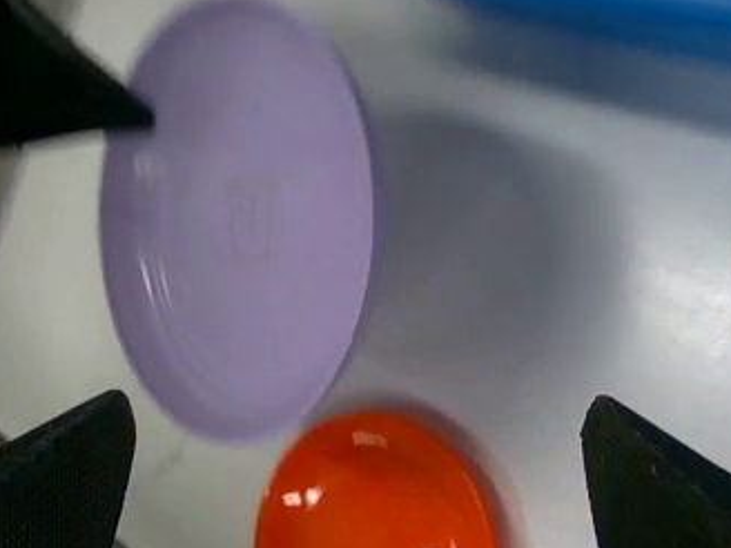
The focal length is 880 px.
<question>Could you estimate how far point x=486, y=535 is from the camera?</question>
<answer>Approximately 0.409 metres.</answer>
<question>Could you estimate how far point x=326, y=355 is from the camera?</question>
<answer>Approximately 0.347 metres.</answer>
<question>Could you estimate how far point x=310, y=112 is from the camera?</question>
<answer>Approximately 0.357 metres.</answer>
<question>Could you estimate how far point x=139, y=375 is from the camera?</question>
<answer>Approximately 0.435 metres.</answer>
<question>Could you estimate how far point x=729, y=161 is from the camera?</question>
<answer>Approximately 0.388 metres.</answer>
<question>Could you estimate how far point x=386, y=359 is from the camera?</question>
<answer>Approximately 0.477 metres.</answer>
